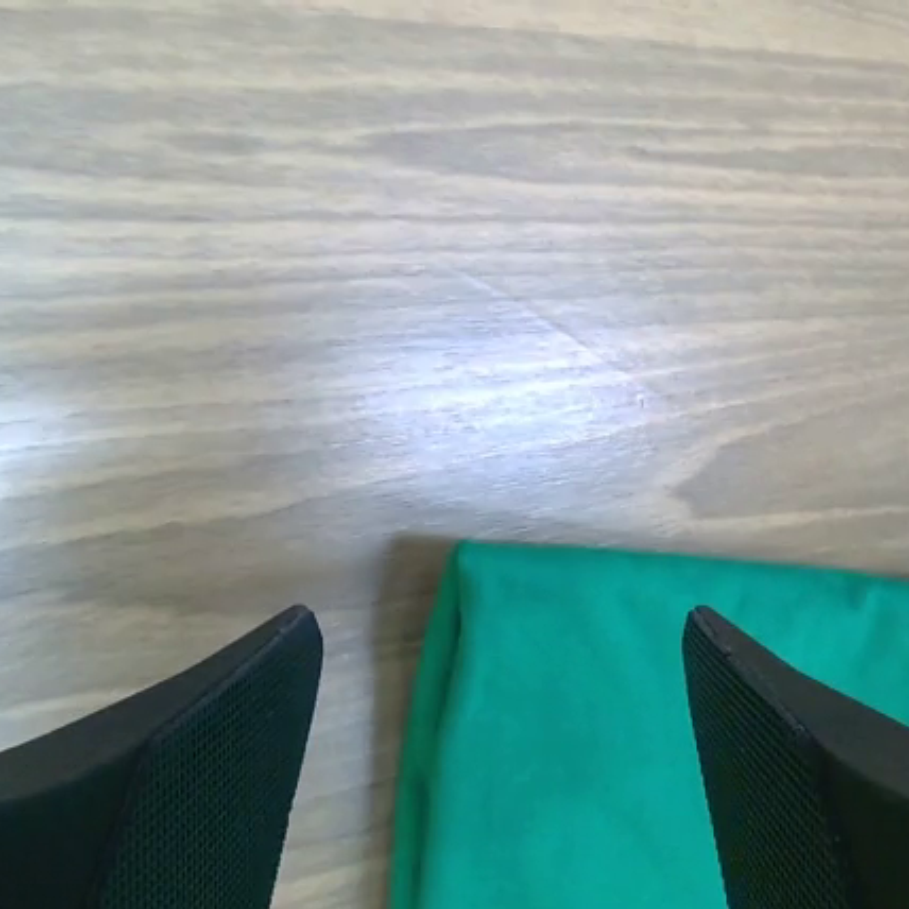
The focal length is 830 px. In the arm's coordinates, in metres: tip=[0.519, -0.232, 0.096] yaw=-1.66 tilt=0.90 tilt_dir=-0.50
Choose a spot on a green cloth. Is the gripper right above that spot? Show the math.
Green cloth: pixel (557, 893)
Spot straight below the gripper: (386, 576)
Gap right in the picture ≈ 0.050 m
Gap up in the picture ≈ -0.096 m
Picture right, in the arm's axes = (cos(yaw), sin(yaw)) = (cos(-1.66), sin(-1.66)) = (-0.089, -0.996)
Picture up, in the arm's axes = (-sin(yaw), cos(yaw)) = (0.996, -0.089)
Move = gap right × picture right + gap up × picture up = 0.050 × (-0.089, -0.996) + (-0.096) × (0.996, -0.089) = (-0.100, -0.041) m
New position = tip + move = (0.519, -0.232) + (-0.100, -0.041) = (0.419, -0.273) m
Distance to move = √((-0.100)² + (-0.041)²) = 0.108 m
Lined up (within 0.02 m)? 0.108 ≥ 0.02, so no
